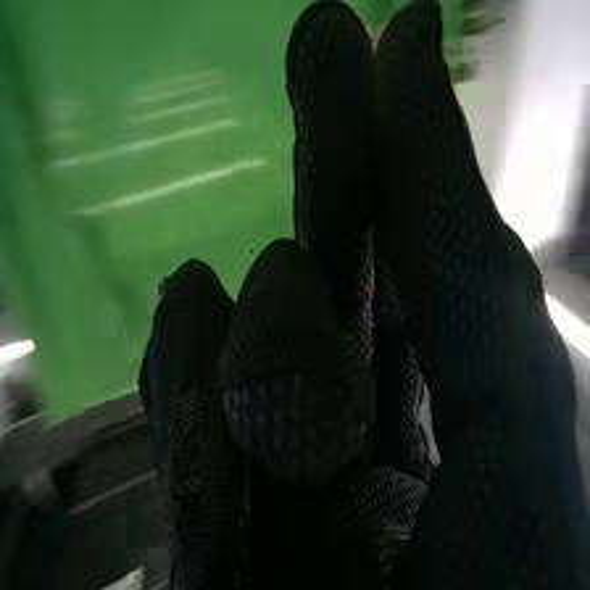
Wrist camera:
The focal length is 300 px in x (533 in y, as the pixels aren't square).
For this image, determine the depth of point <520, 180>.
215.5cm from the camera.

